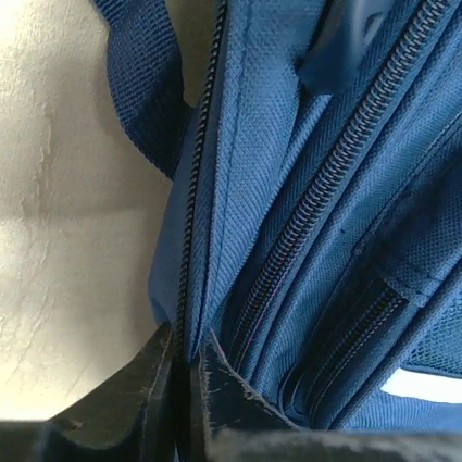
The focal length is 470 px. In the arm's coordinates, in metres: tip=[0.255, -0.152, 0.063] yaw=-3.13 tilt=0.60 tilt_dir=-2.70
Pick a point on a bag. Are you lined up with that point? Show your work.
Bag: pixel (410, 159)
Spot straight below the gripper: (117, 247)
Gap right in the picture ≈ 0.076 m
Gap up in the picture ≈ 0.046 m
Picture right, in the arm's axes = (cos(yaw), sin(yaw)) = (cos(-3.13), sin(-3.13)) = (-1.000, -0.012)
Picture up, in the arm's axes = (-sin(yaw), cos(yaw)) = (0.012, -1.000)
Move = gap right · picture right + gap up · picture up = 0.076 · (-1.000, -0.012) + 0.046 · (0.012, -1.000) = (-0.075, -0.047) m
Target = tip + move = (0.255, -0.152) + (-0.075, -0.047) = (0.180, -0.199) m
Distance to move = √((-0.075)² + (-0.047)²) = 0.089 m
Lined up (within 0.02 m)? 0.089 ≥ 0.02, so no
